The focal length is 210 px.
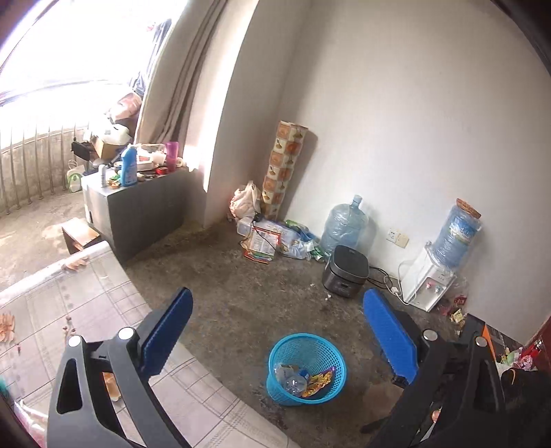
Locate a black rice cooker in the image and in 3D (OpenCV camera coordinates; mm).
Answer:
(346, 276), at (367, 227, 1032)

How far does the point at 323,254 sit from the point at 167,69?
1.515 m

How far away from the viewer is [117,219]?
0.756m

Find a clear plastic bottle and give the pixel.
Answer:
[294, 383]

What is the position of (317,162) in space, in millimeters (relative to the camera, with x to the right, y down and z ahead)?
(302, -490, 1428)

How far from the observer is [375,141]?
1.189 meters

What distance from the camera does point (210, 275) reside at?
1.015 metres

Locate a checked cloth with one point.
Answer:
(86, 310)

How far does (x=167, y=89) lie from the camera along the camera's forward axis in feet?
3.016

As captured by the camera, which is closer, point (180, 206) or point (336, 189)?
point (180, 206)

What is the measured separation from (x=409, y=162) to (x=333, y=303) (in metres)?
1.011

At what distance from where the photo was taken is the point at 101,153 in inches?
37.59

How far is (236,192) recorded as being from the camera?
1397 millimetres

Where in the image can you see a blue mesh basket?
(307, 348)

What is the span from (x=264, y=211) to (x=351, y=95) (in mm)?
1049

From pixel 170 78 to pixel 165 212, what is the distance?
2.646 feet

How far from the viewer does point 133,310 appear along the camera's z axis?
0.919 feet

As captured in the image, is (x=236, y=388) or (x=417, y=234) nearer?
(x=236, y=388)

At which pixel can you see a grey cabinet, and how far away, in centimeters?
[145,214], 92.4 centimeters

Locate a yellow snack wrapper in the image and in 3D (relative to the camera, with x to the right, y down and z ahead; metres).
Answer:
(319,379), at (0.147, 0.494, 0.575)

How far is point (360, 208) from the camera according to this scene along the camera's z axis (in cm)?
139.5

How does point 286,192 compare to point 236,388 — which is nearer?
point 236,388

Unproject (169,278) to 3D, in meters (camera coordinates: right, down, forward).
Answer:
(-0.507, 0.223, 0.908)
